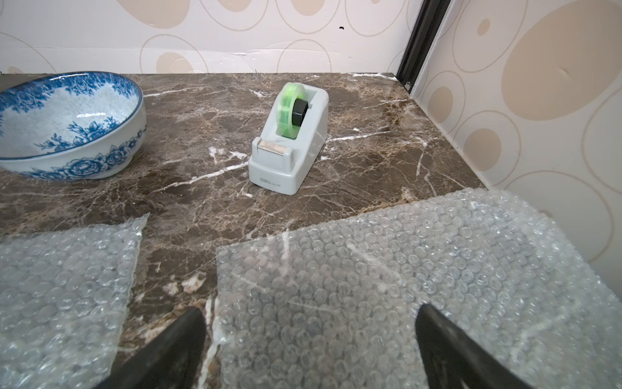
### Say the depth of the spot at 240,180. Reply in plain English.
The spot at 240,180 has a depth from the camera of 0.222 metres.

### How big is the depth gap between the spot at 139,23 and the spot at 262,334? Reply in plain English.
The distance from the camera to the spot at 139,23 exceeds that to the spot at 262,334 by 0.181 metres.

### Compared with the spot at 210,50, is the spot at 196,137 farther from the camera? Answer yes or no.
No.

